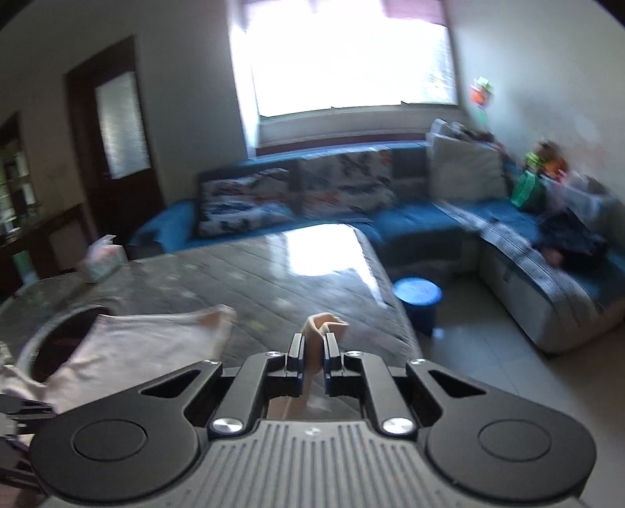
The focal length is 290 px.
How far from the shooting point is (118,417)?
49mm

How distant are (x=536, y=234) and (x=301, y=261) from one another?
1294 millimetres

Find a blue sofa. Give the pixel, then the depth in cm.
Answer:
(410, 219), 156.4 cm

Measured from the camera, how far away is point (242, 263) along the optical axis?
58.7 centimetres

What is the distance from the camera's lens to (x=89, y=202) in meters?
2.027

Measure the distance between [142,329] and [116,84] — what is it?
2761 mm

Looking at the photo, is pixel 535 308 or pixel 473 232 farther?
pixel 473 232

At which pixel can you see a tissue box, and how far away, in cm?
[102, 258], 62.5 cm

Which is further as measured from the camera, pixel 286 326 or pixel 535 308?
pixel 535 308

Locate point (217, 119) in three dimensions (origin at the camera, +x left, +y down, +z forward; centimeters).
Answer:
(70.4, -110.9, 185.1)

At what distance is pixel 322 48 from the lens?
7.162ft

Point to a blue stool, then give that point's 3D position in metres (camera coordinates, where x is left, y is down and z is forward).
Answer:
(418, 297), at (-0.446, 0.115, 1.167)

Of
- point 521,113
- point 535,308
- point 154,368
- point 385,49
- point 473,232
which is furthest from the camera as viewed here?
point 385,49

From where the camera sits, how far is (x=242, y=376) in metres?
0.082

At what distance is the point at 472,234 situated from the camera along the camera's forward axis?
1.390 m

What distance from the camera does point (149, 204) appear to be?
224.8cm

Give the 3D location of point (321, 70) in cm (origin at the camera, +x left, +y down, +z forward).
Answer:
(-8.0, -191.0, 229.8)

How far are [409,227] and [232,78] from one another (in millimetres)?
1616

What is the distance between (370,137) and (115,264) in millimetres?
2142

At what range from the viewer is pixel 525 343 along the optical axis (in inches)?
40.43
